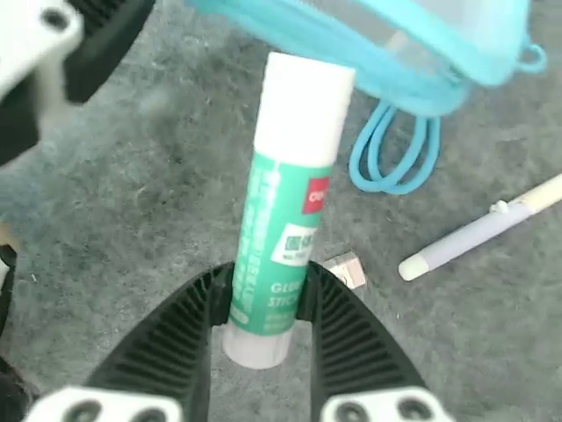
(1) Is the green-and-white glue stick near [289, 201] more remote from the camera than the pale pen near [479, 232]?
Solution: No
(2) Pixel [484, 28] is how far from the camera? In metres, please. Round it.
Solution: 0.15
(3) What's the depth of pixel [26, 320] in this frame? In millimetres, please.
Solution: 226
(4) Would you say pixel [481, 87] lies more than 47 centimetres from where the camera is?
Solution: No
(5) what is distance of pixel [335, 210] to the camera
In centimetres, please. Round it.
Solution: 23
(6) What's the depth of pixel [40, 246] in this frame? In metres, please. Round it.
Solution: 0.22
